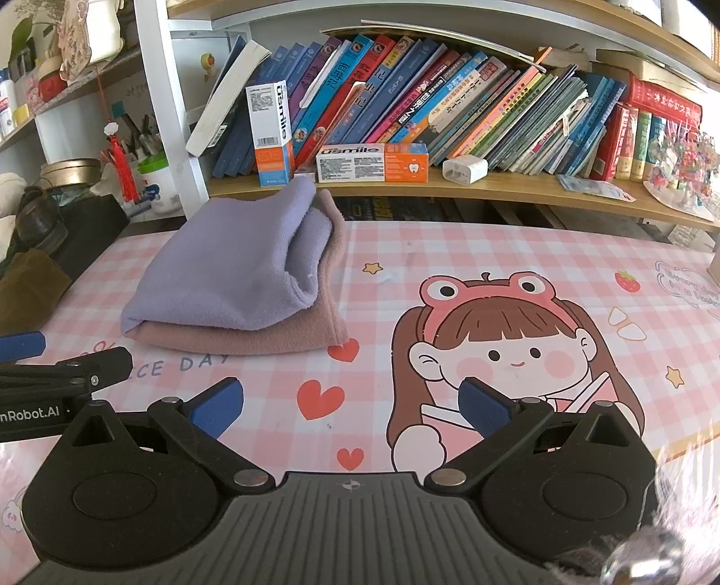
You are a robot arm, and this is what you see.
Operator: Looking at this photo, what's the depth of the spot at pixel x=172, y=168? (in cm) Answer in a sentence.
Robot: The spot at pixel x=172, y=168 sits 39.3 cm from the camera.
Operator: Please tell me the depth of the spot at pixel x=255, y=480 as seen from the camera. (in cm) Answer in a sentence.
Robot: From where the picture was taken, the spot at pixel x=255, y=480 is about 5.4 cm away.
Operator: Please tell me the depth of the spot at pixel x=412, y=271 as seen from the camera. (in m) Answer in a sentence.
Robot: Looking through the camera, the spot at pixel x=412, y=271 is about 0.330 m away.
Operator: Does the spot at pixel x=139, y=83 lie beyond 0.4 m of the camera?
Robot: yes
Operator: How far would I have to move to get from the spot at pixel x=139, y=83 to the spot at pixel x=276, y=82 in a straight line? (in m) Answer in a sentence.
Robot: Measured in 3D, the distance from the spot at pixel x=139, y=83 to the spot at pixel x=276, y=82 is 0.502 m.
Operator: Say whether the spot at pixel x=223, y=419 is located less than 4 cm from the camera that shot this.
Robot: no
